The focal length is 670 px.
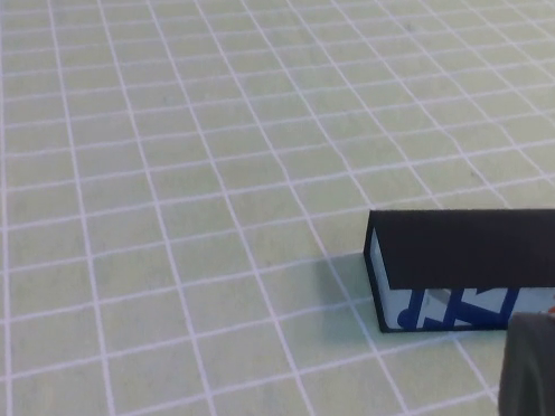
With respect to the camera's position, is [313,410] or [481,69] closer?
[313,410]

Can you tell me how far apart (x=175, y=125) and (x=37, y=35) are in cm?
20.7

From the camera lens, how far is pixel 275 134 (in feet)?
1.770

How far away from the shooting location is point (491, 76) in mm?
614

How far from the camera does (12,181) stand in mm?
487

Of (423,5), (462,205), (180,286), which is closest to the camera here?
(180,286)

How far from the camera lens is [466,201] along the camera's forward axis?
474 millimetres

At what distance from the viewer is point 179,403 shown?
1.146ft

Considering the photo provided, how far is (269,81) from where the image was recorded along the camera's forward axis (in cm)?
60.4

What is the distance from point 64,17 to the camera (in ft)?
2.255

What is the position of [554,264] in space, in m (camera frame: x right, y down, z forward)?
(0.155, 0.032, 0.374)

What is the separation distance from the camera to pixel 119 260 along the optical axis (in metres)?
0.429

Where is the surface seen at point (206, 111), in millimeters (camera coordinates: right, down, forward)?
(-59, -80, 563)

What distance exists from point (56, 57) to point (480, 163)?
38.4 cm

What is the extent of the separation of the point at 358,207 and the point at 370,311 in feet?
0.314

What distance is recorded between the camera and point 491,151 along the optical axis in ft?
1.713

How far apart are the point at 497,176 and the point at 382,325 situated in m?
0.176

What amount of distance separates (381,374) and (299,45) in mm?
385

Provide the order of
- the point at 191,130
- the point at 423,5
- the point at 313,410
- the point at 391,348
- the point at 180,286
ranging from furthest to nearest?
the point at 423,5 > the point at 191,130 > the point at 180,286 > the point at 391,348 > the point at 313,410

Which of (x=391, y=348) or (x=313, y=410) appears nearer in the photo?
(x=313, y=410)

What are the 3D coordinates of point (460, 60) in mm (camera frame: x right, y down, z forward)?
(172, -139, 637)

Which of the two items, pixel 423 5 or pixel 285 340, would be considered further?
pixel 423 5

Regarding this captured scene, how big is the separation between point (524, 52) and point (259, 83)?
26.3 centimetres
